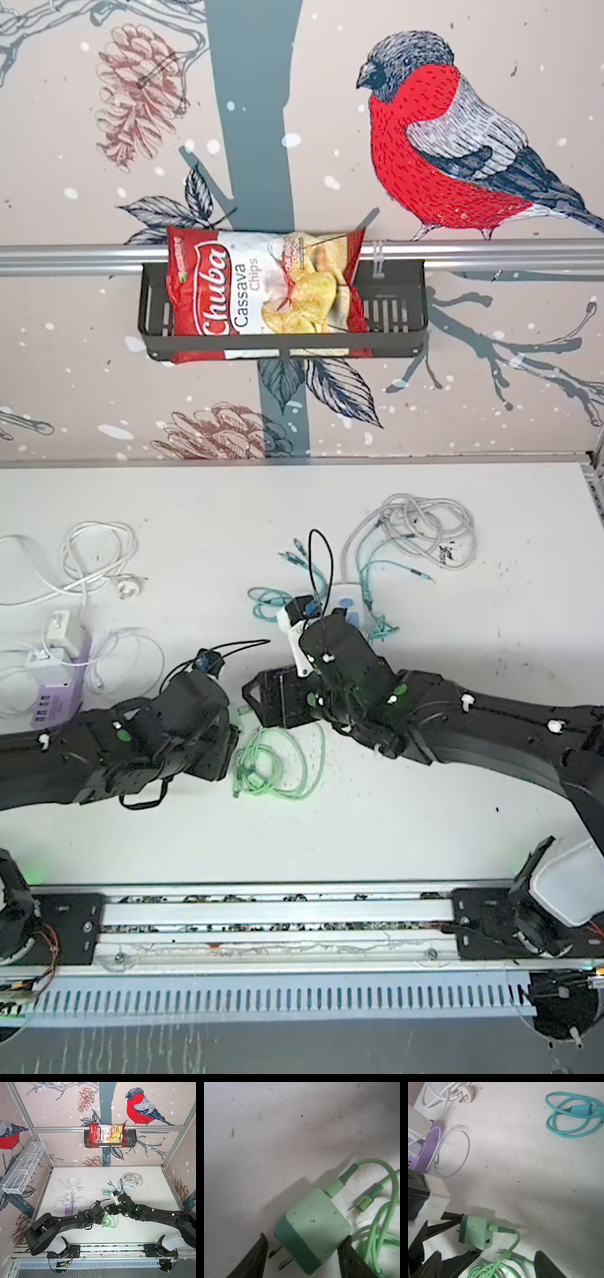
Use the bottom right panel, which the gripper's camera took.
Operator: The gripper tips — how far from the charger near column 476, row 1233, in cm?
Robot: Close to 8.5 centimetres.
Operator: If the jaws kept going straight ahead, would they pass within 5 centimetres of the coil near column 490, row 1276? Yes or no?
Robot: No
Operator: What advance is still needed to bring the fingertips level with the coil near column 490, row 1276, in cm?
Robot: That'd be 3.8 centimetres.
